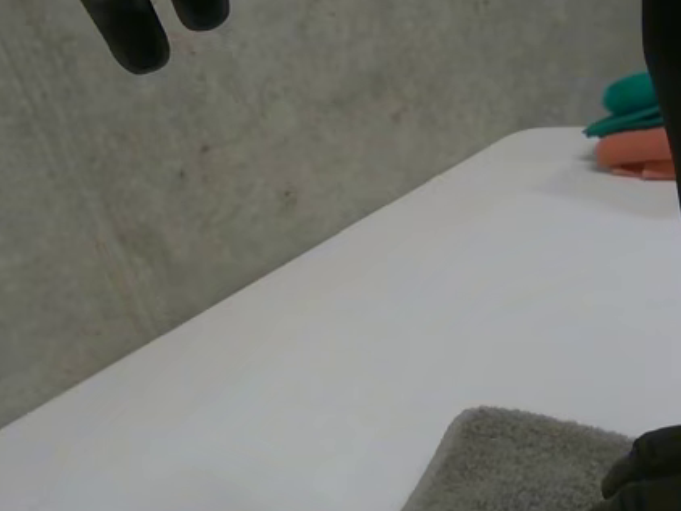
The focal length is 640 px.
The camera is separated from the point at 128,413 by 580 millimeters.
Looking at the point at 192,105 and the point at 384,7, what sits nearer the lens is the point at 192,105.
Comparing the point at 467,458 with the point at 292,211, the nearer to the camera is the point at 467,458.
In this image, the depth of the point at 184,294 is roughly 730 millimeters.
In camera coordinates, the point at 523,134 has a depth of 973 millimeters.
